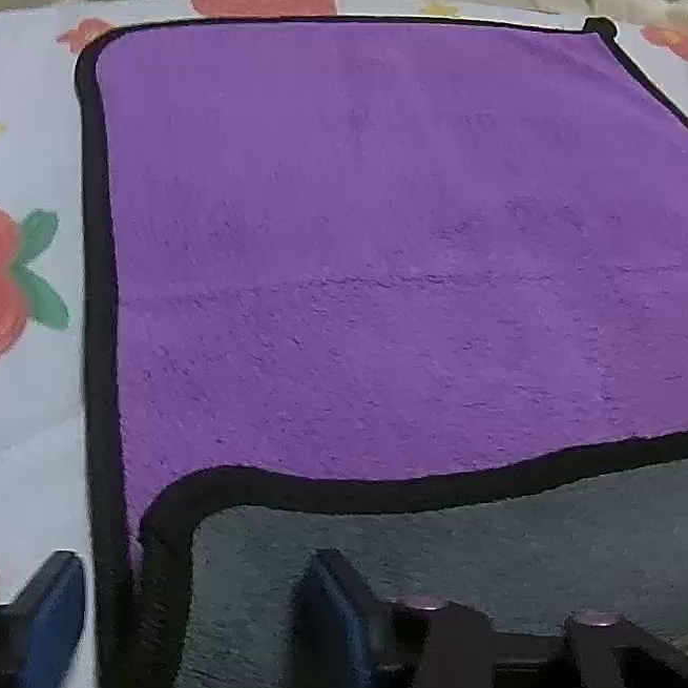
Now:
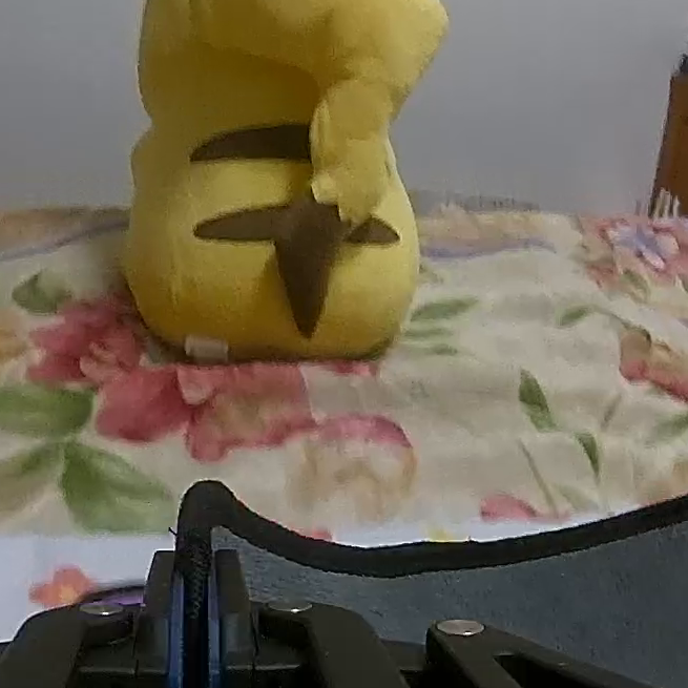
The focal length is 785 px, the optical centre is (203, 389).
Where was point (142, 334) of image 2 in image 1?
out of view
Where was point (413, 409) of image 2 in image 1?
out of view
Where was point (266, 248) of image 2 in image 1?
out of view
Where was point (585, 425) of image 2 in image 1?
out of view
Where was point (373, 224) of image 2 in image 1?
out of view
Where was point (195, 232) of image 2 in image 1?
out of view
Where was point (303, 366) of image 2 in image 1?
out of view
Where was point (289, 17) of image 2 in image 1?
out of view
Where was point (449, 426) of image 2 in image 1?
out of view
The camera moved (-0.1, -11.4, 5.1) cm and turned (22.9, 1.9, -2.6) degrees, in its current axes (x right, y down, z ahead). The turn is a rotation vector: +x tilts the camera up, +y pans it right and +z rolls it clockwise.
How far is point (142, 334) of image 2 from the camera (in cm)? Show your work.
Match in image 1: out of view, so can't triangulate
Depth by eye ~ 60.5 cm
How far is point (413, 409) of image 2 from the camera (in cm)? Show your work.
Match in image 1: out of view, so can't triangulate
Depth by eye ~ 53.9 cm
